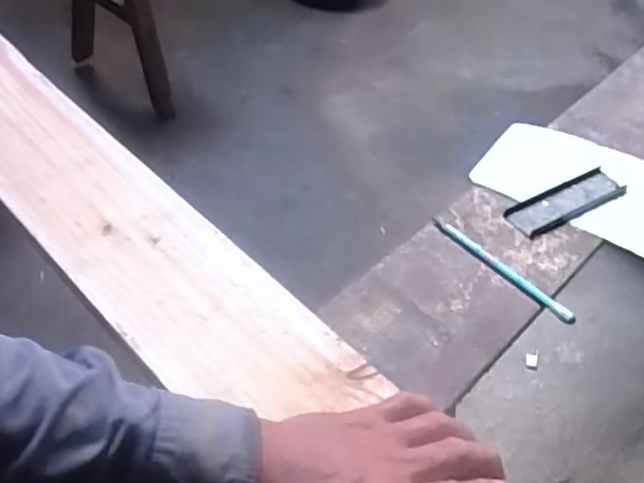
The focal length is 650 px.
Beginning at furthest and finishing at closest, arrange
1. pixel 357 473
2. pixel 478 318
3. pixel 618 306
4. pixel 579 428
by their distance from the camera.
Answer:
pixel 618 306, pixel 579 428, pixel 478 318, pixel 357 473

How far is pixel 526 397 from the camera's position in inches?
43.01

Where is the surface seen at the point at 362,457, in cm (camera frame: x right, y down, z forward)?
(2.5, 13.3, 40.3)

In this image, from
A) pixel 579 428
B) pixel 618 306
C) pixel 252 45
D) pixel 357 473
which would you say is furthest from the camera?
pixel 252 45

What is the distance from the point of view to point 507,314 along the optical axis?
574 millimetres

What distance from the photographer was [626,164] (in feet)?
2.419

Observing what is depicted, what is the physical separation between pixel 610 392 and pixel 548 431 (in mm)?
133

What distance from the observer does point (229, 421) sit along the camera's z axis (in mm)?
391

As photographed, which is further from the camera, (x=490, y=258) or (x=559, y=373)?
(x=559, y=373)

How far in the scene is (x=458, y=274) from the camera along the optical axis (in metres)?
0.602

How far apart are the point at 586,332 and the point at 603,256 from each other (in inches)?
8.04

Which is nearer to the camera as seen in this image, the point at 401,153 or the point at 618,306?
the point at 618,306

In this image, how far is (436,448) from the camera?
424mm

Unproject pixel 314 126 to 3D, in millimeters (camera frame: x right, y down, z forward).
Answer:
(-18, -262, 1489)

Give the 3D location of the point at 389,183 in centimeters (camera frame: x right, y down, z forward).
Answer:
(14.7, -12.7, 144.4)

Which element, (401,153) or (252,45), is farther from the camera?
(252,45)

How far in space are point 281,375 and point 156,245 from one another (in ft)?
0.528

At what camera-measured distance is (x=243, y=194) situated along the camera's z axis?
1414 mm

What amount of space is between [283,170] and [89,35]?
63.7 centimetres

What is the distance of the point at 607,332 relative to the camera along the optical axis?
118.1 cm

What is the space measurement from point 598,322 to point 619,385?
12.4 centimetres

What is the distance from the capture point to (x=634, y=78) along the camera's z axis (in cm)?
89.5

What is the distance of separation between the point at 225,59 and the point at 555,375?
3.926 ft
